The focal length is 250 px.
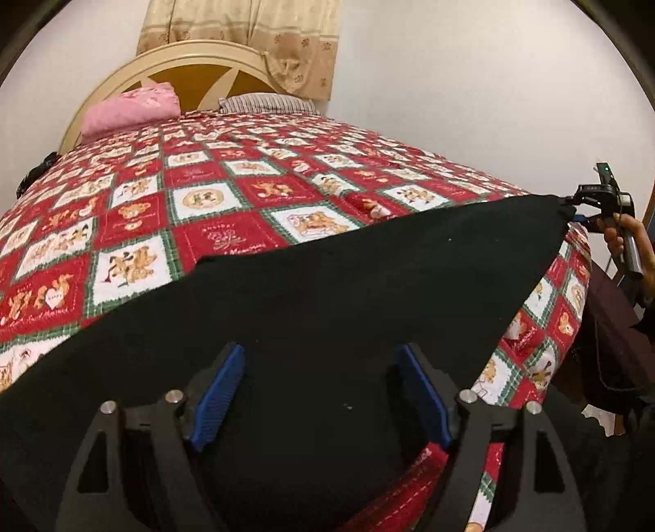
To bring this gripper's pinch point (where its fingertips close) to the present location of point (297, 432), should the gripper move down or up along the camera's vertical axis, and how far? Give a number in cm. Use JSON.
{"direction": "down", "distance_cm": 3.3}

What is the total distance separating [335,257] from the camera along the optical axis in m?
0.187

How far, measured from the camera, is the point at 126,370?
3.73 inches

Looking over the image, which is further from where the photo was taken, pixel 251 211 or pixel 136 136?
pixel 136 136

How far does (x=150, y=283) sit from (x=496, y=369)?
27.1 cm

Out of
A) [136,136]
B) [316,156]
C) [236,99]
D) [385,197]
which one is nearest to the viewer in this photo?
[385,197]

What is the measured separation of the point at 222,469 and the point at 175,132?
2.976 ft

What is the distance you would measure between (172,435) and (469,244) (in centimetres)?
26.9

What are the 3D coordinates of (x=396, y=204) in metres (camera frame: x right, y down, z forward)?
(0.100, -0.100, 0.309)

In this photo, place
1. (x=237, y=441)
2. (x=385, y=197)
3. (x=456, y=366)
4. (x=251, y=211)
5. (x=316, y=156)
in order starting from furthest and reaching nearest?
(x=316, y=156) > (x=385, y=197) > (x=251, y=211) > (x=456, y=366) > (x=237, y=441)

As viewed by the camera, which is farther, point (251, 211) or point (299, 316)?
point (251, 211)

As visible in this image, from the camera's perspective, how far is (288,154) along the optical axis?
0.456 meters

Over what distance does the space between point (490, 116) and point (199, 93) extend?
1.861m

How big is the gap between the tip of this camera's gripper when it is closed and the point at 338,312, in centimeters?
2.7

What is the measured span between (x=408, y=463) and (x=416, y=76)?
218.5 centimetres

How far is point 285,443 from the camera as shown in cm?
9.2

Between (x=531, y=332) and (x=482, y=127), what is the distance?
1.621 metres

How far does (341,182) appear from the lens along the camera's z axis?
0.360 metres

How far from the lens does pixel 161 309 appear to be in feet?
0.420

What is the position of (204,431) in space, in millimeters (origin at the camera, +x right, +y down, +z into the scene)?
(-37, 49, 64)

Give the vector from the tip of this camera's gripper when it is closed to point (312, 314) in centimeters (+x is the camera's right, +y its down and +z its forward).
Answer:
(-0.4, -1.5, 1.6)

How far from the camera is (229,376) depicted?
94 millimetres

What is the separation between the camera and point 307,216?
0.878 ft

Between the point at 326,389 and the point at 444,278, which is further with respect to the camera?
the point at 444,278

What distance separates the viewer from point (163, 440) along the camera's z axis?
49 millimetres

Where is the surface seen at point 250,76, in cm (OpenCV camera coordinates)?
(-47.1, -138.9, 125.1)

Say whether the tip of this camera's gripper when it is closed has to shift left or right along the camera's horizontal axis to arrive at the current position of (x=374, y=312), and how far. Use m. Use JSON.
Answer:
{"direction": "right", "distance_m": 0.035}
